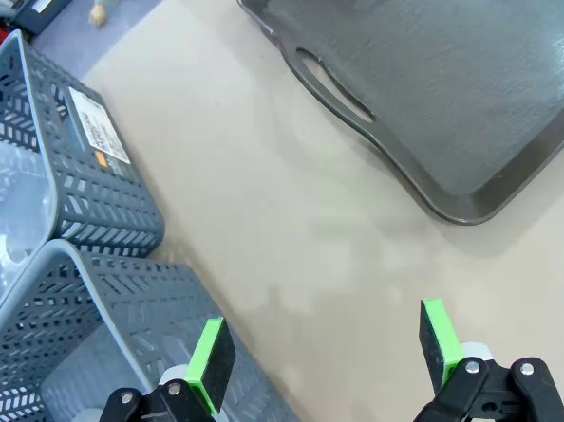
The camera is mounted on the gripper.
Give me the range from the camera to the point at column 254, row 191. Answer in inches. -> It's 10.4 in away.
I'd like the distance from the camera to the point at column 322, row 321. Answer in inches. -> 9.4 in or so.
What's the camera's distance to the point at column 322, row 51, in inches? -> About 10.3 in.
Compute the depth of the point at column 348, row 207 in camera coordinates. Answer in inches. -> About 9.6 in from the camera.
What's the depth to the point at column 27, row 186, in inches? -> Looks like 8.7 in.
